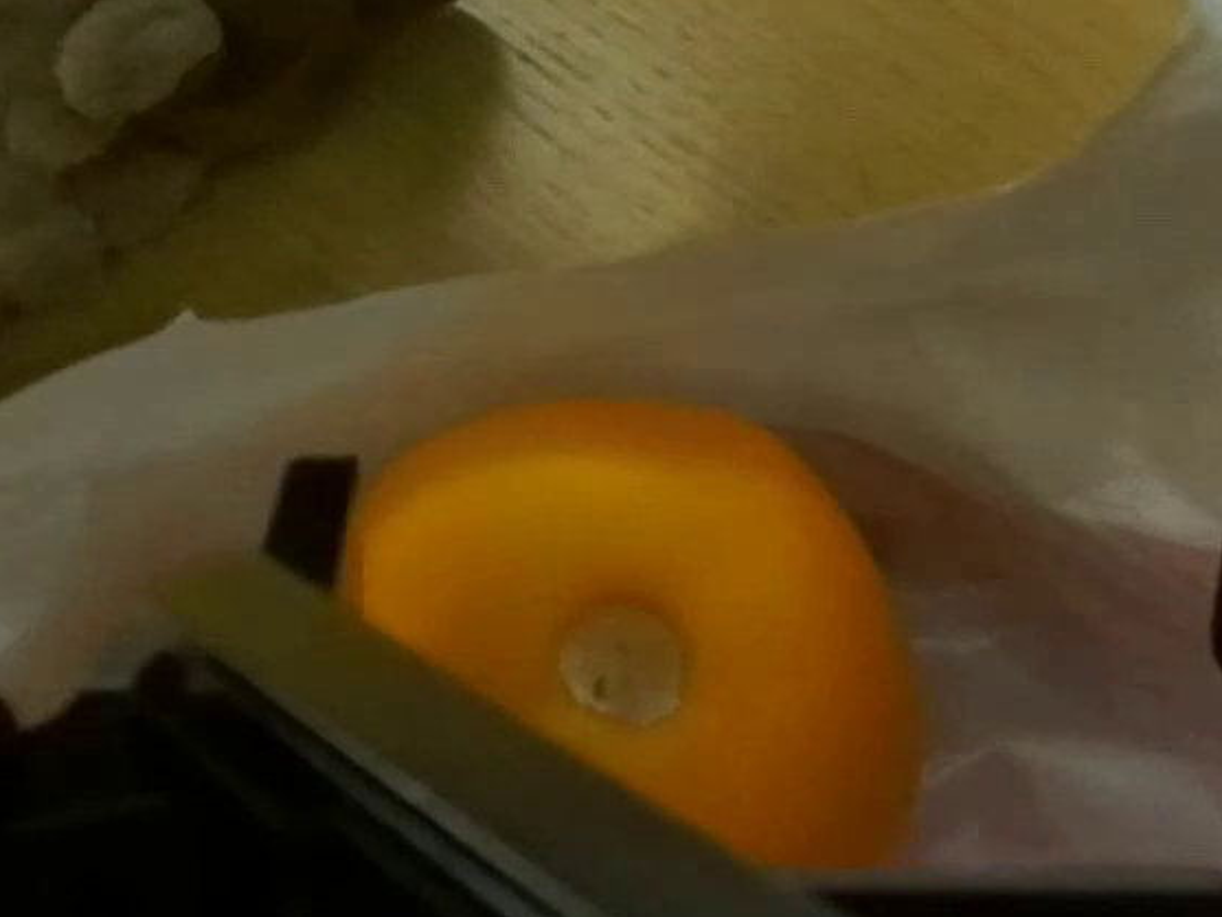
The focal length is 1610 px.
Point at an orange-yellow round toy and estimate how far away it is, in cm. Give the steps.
Pixel: (698, 586)
Opposite edges: (427, 442), (924, 750)
Span in the image = sqrt((924 - 427)^2 + (750 - 442)^2) = 585 px
Actual span ≈ 6.8 cm
Depth = focal length * actual span / span in the image = 1610 * 6.8 / 585 = 18.7 cm
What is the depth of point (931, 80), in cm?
27.7
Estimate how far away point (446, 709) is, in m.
0.100
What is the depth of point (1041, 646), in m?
0.222
